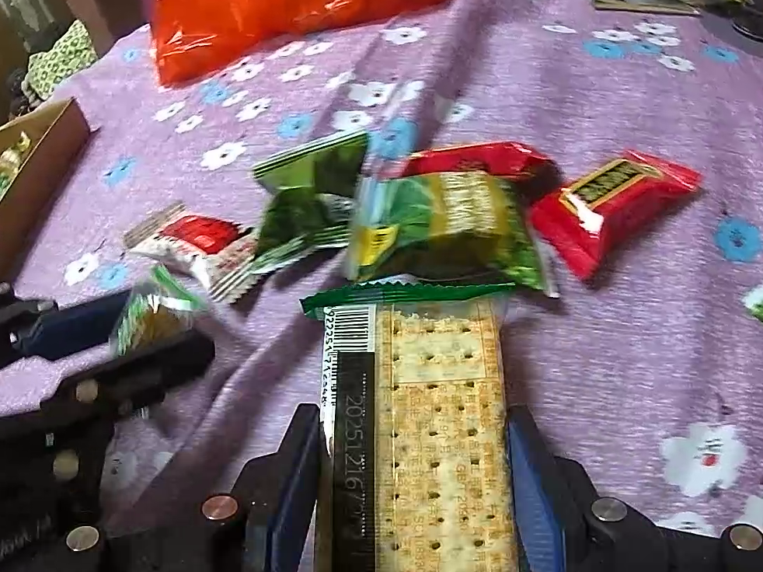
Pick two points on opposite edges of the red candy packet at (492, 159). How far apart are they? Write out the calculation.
Actual span ≈ 5.3 cm
Edge pixels: (409, 156), (551, 162)
Apparent span = √((551 − 409)² + (162 − 156)²) = 142 px
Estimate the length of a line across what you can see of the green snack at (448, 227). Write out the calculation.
Actual span ≈ 5.2 cm
Edge pixels: (367, 221), (530, 233)
Apparent span = √((530 − 367)² + (233 − 221)²) = 163 px
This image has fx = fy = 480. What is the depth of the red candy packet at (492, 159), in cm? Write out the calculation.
Distance = focal length × actual span / apparent span = 480 × 5.3 / 142 = 17.9 cm
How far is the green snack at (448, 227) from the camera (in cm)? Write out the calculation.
Distance = focal length × actual span / apparent span = 480 × 5.2 / 163 = 15.3 cm
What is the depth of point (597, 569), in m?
0.064
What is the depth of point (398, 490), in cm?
10.2
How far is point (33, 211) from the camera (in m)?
0.260
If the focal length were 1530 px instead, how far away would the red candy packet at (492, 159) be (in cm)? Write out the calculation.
Distance = focal length × actual span / apparent span = 1530 × 5.3 / 142 = 57.1 cm
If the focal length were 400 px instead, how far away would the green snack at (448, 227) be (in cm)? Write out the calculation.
Distance = focal length × actual span / apparent span = 400 × 5.2 / 163 = 12.8 cm
